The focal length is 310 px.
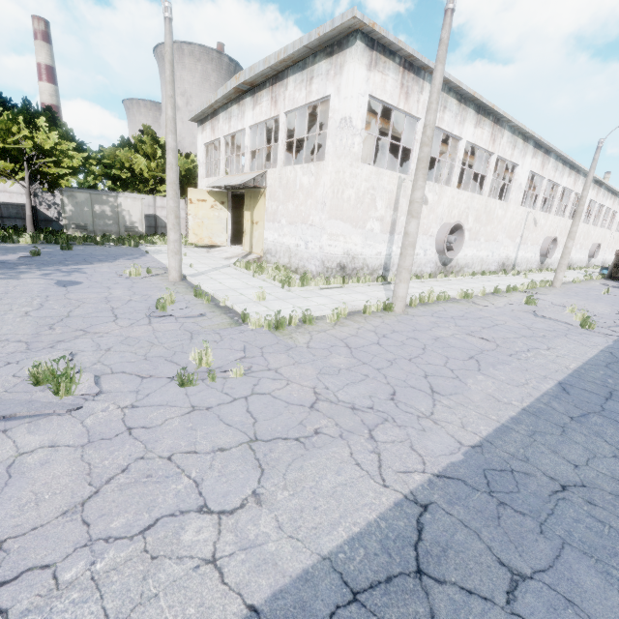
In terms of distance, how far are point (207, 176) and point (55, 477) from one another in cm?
2813

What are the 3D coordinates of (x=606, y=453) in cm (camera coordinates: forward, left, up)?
(431, -414, -200)

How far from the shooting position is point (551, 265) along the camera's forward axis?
1288 inches

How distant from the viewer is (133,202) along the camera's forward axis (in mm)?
25172

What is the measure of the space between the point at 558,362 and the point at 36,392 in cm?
1043

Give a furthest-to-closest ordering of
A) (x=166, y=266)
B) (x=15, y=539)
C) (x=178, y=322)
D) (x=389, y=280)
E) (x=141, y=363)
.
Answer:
1. (x=389, y=280)
2. (x=166, y=266)
3. (x=178, y=322)
4. (x=141, y=363)
5. (x=15, y=539)

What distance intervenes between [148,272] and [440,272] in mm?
16522

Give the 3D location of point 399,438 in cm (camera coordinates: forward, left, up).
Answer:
(421, -123, -176)

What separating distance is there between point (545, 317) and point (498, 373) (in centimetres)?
749

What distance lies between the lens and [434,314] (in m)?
10.8

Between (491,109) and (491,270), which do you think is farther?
(491,270)

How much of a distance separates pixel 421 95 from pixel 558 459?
16.2 metres

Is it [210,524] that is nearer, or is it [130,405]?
[210,524]

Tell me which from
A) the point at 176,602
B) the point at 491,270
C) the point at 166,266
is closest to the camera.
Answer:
the point at 176,602

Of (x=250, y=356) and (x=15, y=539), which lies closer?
(x=15, y=539)

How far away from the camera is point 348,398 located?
16.6 ft

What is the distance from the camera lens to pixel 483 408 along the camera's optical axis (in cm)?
514

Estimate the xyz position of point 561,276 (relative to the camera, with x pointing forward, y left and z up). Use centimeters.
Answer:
(2038, -1659, 220)

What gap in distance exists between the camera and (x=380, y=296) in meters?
12.9

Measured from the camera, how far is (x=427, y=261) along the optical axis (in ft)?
61.2

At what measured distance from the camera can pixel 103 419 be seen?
4047 mm

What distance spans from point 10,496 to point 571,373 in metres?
9.51

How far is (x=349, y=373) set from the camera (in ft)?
19.4
